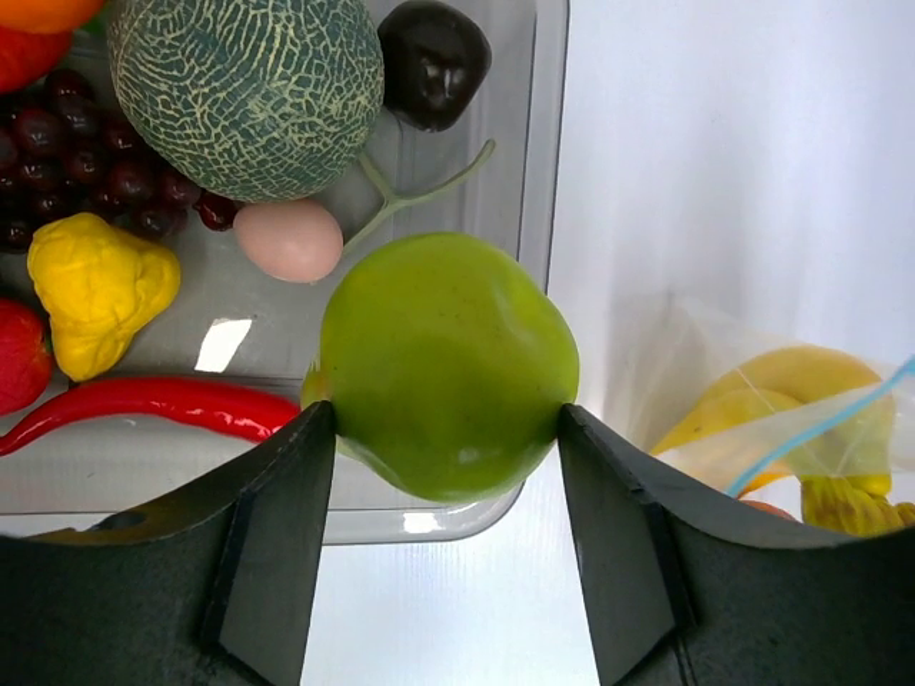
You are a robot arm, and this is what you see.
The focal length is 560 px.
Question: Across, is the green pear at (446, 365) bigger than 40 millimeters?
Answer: yes

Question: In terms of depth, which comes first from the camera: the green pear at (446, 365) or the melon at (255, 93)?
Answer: For the green pear at (446, 365) versus the melon at (255, 93), closer to the camera is the green pear.

